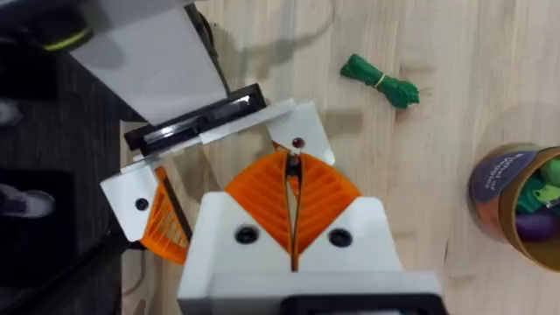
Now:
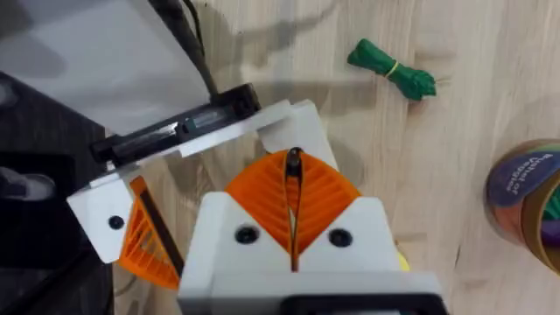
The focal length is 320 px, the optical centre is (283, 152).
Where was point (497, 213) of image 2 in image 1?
[479, 210]
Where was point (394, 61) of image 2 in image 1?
[381, 73]
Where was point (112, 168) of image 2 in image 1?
[139, 157]
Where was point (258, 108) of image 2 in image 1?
[266, 104]
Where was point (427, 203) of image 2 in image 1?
[416, 203]
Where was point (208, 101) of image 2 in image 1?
[225, 97]
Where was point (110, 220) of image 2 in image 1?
[137, 202]
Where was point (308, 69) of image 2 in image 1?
[305, 81]
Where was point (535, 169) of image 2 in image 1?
[508, 167]
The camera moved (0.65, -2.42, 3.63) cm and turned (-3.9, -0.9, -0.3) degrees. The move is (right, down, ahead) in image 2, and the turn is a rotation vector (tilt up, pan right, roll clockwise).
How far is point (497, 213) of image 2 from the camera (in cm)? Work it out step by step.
Same point in image 1: (479, 210)
Lens distortion: small
With the camera's turn undone = (479, 210) rotated by (3.9, 0.9, 0.3) degrees = (484, 189)
Disparity in y = 189 − 213 = -24 px
Pixels from centre = 189 − 152 = 37 px
Depth = (focal length × move down − pixels from centre × move ahead) / disparity = (320 × (-2.42) − 37 × 3.63) / (-24) = (-774.4 − 134.31) / (-24) = -908.71 / (-24) = 37.9 cm
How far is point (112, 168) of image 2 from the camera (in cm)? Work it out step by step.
Same point in image 1: (139, 157)
Lens distortion: small
With the camera's turn undone = (139, 157) rotated by (3.9, 0.9, 0.3) degrees = (145, 135)
Disparity in x = 145 − 112 = 33 px
Pixels from centre = 145 − 283 = -138 px
Depth = (focal length × move right − pixels from centre × move ahead) / disparity = (320 × 0.65 − (-138) × 3.63) / 33 = (208 − (-500.94)) / 33 = 708.94 / 33 = 21.5 cm
